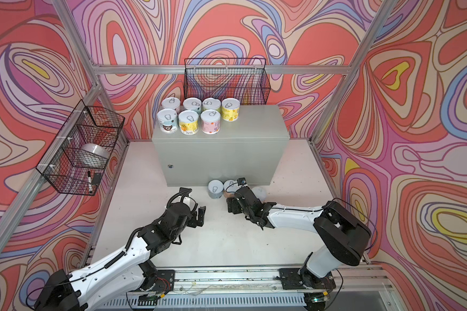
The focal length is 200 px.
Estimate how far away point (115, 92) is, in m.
1.017
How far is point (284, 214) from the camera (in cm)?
59.5
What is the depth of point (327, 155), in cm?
115.6
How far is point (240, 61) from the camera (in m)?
0.929
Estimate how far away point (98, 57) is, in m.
0.884
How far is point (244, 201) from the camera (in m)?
0.713
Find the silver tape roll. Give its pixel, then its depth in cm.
(92, 151), 74.7 cm
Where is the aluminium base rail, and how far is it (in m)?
(270, 289), 0.735 m
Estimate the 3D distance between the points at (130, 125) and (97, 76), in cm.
32.7
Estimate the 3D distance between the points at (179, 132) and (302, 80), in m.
0.697
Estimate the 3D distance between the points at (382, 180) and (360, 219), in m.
0.232
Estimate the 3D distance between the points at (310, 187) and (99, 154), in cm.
100.0
